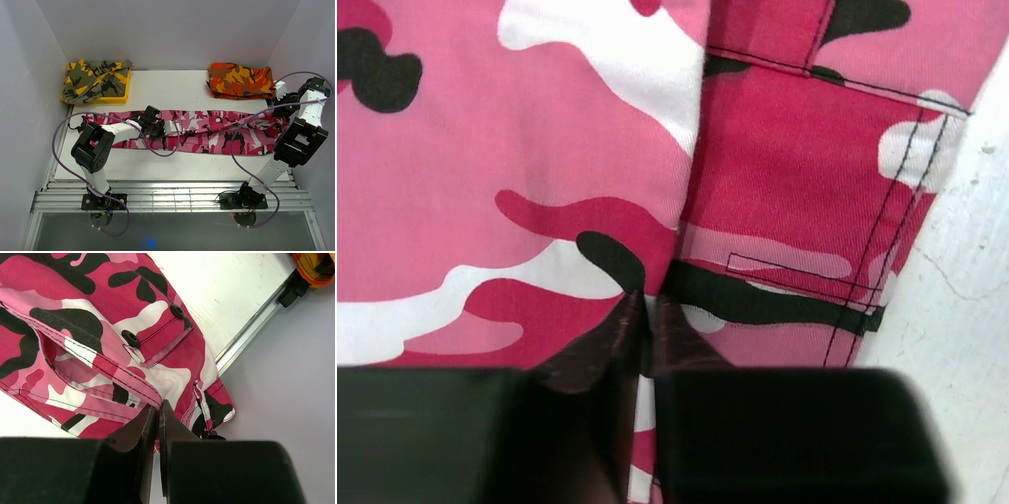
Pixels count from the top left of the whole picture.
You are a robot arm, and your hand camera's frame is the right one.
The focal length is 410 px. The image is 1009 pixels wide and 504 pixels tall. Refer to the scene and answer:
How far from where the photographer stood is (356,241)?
0.515 feet

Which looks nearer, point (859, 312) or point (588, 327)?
point (588, 327)

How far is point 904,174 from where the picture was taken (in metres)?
0.12

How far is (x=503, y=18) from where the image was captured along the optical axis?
0.13 m

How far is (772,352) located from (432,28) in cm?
16.0

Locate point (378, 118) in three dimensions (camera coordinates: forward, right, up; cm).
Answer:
(14.6, -10.3, 4.9)

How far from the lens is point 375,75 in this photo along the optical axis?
0.14 meters

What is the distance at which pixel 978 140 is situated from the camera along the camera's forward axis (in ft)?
0.39

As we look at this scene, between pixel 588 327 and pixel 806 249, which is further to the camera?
pixel 806 249

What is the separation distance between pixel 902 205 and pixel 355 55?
0.19m

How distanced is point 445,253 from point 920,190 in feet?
0.54

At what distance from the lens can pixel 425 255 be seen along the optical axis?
0.15 meters

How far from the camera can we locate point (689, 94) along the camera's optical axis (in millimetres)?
125

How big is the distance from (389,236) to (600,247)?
0.08m

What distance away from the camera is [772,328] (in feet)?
0.47

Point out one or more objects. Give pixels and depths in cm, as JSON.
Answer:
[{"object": "trousers", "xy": [547, 158], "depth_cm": 14.1}]

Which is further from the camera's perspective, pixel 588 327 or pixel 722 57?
pixel 722 57

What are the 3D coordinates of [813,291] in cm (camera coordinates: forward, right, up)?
(13.5, 4.9, -1.2)
